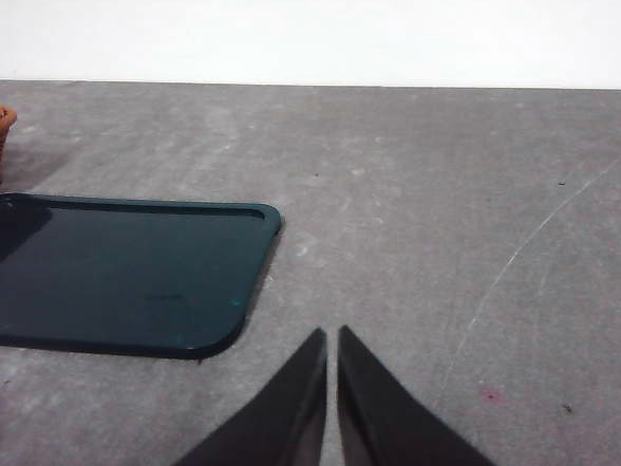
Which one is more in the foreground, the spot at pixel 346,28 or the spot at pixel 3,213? The spot at pixel 3,213, by the look of it.
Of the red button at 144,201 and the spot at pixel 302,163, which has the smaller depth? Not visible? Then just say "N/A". N/A
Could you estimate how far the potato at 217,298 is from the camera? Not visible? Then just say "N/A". N/A
